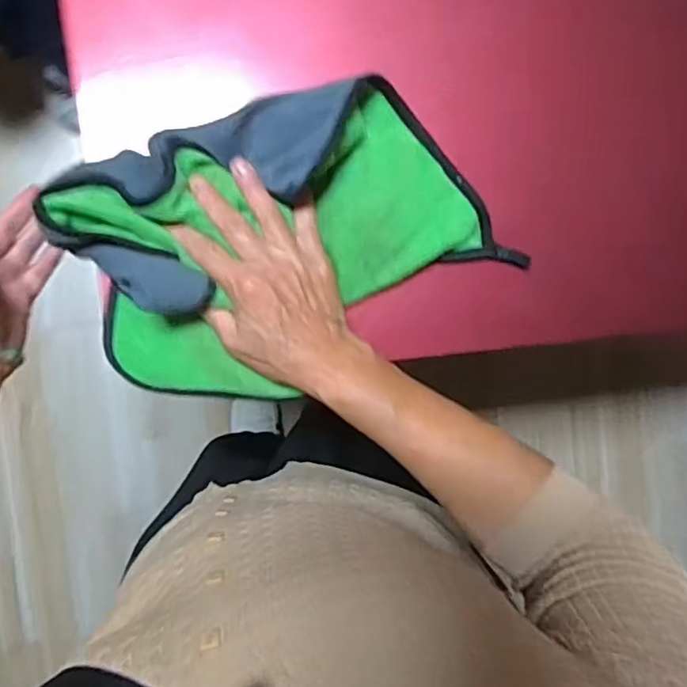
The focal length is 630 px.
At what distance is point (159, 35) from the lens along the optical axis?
1.453 feet

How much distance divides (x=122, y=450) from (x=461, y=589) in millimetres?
1094

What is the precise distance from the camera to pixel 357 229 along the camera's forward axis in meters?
0.45

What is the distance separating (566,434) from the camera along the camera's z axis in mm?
1340

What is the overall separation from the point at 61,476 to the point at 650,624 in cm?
118.3

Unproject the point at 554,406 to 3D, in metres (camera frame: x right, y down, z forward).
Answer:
(0.447, 0.133, 1.344)

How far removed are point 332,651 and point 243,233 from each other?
269 millimetres

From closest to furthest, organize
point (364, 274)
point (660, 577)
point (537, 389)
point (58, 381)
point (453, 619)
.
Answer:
point (453, 619), point (660, 577), point (364, 274), point (58, 381), point (537, 389)

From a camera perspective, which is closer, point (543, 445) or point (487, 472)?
point (487, 472)

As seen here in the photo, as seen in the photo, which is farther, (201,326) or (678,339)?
(678,339)

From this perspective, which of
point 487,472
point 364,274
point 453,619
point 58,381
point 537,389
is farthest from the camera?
point 537,389

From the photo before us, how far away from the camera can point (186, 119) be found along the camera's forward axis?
0.45m

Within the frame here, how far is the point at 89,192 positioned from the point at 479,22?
33.3cm

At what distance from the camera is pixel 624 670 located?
258 mm

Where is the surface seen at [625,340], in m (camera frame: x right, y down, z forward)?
(0.587, -0.006, 1.317)

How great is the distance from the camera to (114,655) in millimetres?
276

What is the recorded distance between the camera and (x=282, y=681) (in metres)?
0.24

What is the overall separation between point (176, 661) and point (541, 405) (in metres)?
1.20

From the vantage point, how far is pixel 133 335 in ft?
1.46

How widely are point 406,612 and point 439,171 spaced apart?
0.31 meters

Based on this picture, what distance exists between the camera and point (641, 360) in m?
1.33

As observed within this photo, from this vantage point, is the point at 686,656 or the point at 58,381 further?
the point at 58,381

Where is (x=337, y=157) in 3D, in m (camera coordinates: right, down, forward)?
(-0.004, -0.126, 0.429)
